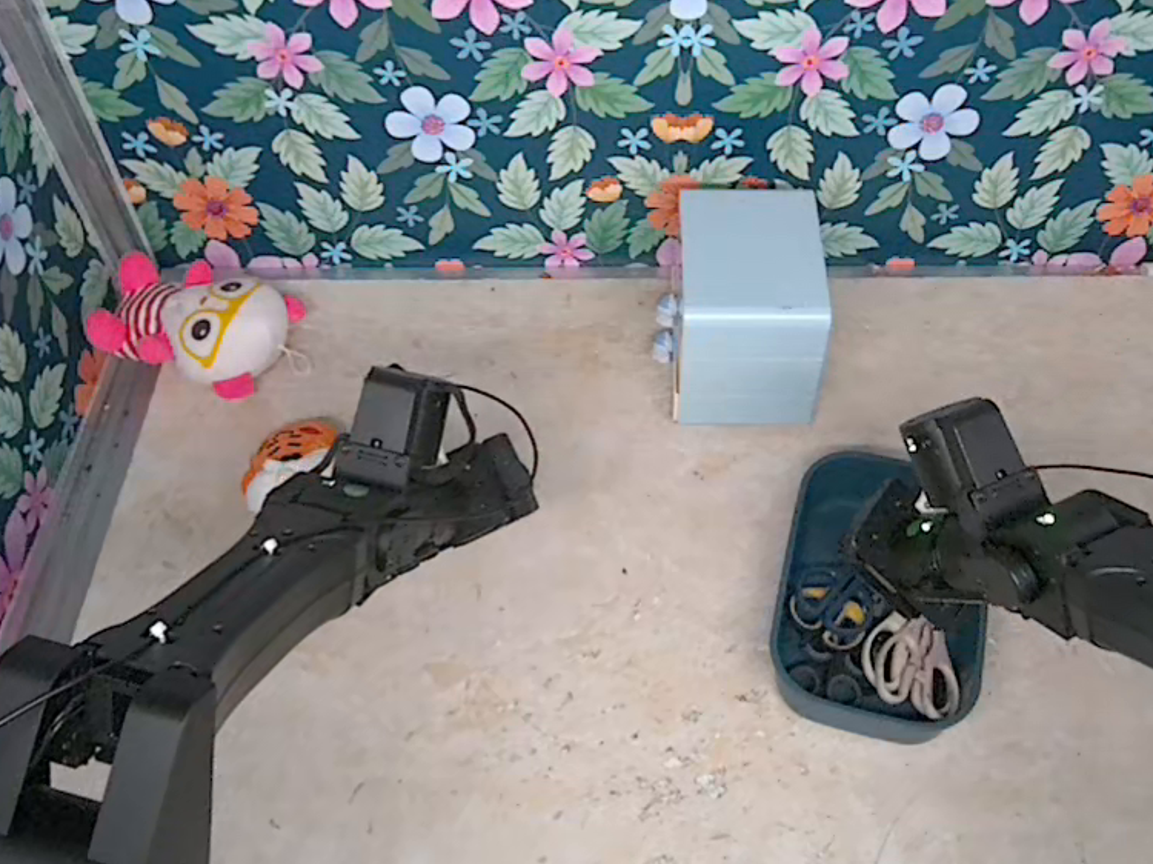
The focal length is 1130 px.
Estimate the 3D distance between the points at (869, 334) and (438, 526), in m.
0.577
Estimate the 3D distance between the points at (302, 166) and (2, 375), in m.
0.347
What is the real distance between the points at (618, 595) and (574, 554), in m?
0.057
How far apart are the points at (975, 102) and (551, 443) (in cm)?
53.7
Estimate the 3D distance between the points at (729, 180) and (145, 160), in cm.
60.4
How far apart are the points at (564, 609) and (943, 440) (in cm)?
39.7
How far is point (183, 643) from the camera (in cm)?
50.8
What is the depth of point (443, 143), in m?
1.143
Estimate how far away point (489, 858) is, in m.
0.853
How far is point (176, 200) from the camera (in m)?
1.198
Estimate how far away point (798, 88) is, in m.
1.099
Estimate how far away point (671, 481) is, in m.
1.071
